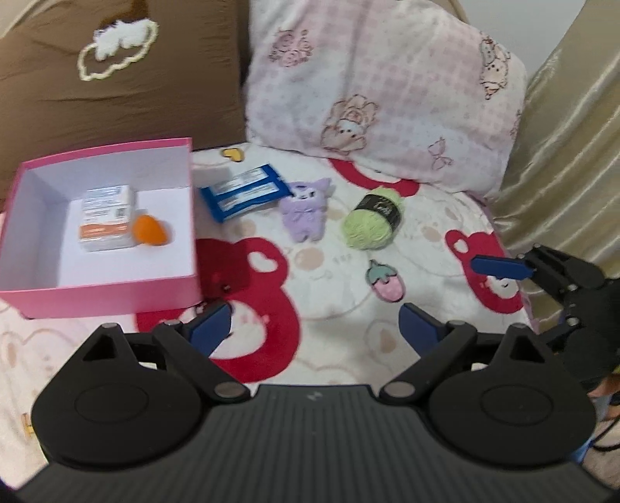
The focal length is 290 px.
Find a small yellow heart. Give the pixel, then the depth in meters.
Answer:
(233, 154), 0.494 meters

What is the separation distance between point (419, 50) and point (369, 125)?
184mm

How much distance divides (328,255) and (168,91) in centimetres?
37.3

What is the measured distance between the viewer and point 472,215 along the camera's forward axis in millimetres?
627

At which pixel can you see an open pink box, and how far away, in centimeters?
(101, 300), 26.6 centimeters

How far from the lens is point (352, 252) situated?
1.586 feet

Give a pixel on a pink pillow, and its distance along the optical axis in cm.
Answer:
(388,97), 48.6 cm

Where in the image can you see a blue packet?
[244,192]

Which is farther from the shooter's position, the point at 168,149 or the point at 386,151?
the point at 386,151

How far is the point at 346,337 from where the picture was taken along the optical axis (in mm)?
409

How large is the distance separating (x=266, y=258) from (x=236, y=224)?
0.238 feet

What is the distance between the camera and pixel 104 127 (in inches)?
13.83

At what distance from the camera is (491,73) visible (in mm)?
464

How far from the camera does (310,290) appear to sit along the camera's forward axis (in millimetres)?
430

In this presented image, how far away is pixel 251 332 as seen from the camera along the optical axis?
0.369 metres

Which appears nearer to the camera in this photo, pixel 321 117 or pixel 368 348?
pixel 368 348

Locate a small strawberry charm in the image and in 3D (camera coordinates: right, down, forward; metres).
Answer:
(386, 283), at (0.123, 0.070, 0.471)

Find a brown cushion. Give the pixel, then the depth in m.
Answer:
(116,89), 0.329 m

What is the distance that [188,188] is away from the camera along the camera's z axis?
1.459ft

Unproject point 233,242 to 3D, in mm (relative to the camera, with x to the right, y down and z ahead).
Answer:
(-118, 2, 428)

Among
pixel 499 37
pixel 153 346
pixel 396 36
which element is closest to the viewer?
pixel 153 346

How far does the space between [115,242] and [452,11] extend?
2.500 ft

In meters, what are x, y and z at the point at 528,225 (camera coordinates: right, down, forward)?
(0.740, -0.054, 0.792)
